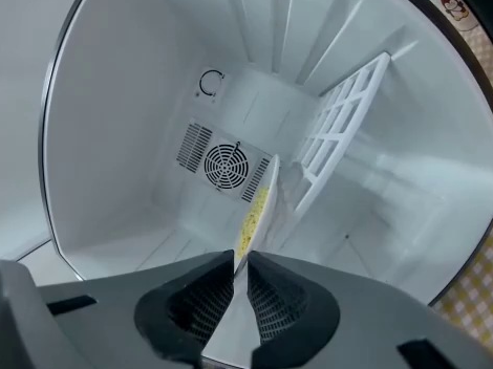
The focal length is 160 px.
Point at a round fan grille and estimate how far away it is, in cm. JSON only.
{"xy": [227, 167], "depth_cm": 28.3}
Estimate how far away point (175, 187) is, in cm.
31.2
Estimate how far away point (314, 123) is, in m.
0.21
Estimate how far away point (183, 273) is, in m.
0.07
